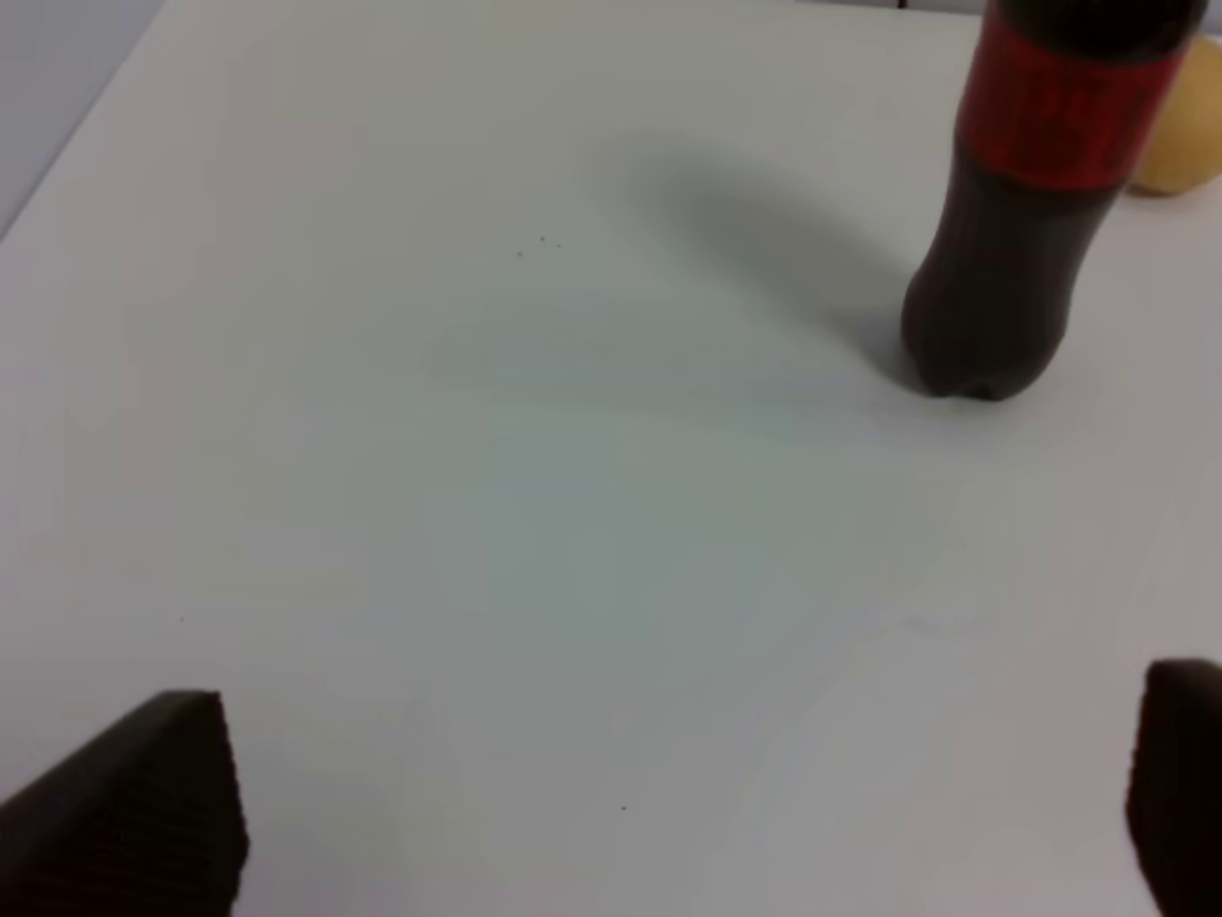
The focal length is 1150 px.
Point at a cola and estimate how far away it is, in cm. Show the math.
Location: (1072, 77)
Edge pixels: (953, 147), (1106, 213)
Size in the image = sqrt((1106 - 953)**2 + (213 - 147)**2) = 167 px
Real size ~ 5.5 cm
Distance = focal length * real size / size in the image = 1150 * 5.5 / 167 = 37.9 cm
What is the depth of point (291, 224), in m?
0.53
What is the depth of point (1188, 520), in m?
0.43
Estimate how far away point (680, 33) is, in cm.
63.3
